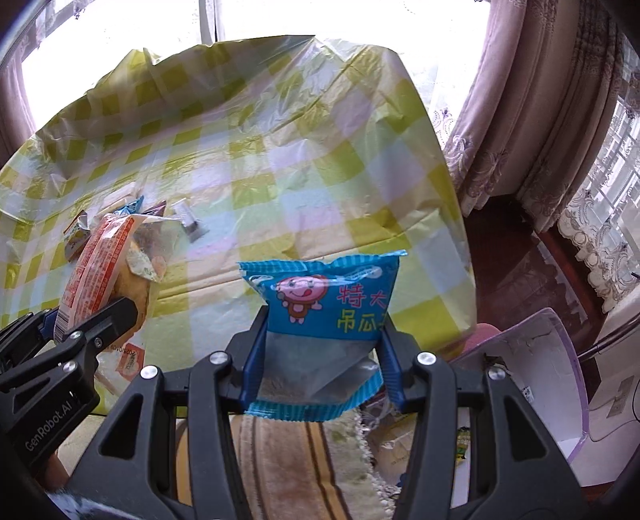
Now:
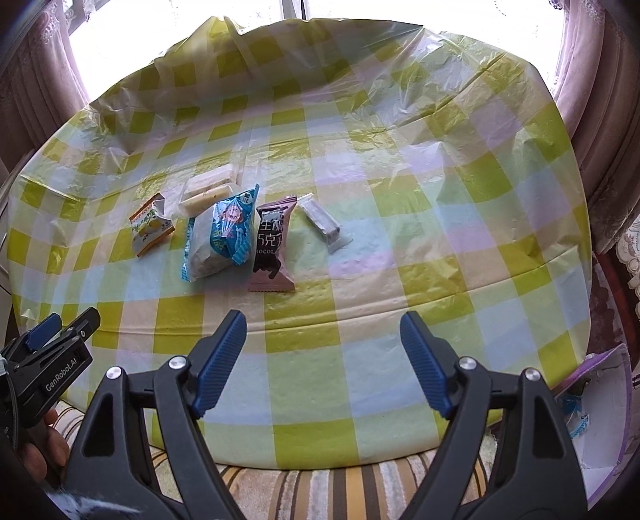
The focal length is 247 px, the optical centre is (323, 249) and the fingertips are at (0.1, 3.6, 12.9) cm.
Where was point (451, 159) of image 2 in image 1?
[312, 152]
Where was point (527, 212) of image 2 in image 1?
[379, 186]
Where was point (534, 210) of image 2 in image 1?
[386, 183]
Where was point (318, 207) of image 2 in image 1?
[185, 208]
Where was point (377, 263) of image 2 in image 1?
[223, 245]
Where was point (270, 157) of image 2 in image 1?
[165, 173]
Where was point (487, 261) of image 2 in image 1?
[329, 235]
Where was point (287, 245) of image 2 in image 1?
[162, 239]
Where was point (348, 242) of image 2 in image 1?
[205, 232]
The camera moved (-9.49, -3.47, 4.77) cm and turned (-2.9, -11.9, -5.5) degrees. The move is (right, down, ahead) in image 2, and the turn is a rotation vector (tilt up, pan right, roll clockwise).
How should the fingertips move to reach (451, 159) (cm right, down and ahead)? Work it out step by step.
Same point in image 1: (312, 152)
Lens distortion: too large to triangulate
Depth ≈ 26.1 cm
Right of the camera ≈ 15.8 cm
Down from the camera ≈ -11.2 cm
Offset = (right, down, depth) - fingertips = (15.8, -11.2, 26.1) - (0.1, 3.6, 12.9) = (15.7, -14.8, 13.2) cm
Between the fingers? no
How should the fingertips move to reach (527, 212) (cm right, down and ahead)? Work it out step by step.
Same point in image 1: (379, 186)
Lens distortion: too large to triangulate
Depth ≈ 19.5 cm
Right of the camera ≈ 21.8 cm
Down from the camera ≈ -3.9 cm
Offset = (right, down, depth) - fingertips = (21.8, -3.9, 19.5) - (0.1, 3.6, 12.9) = (21.7, -7.5, 6.6) cm
Between the fingers? no
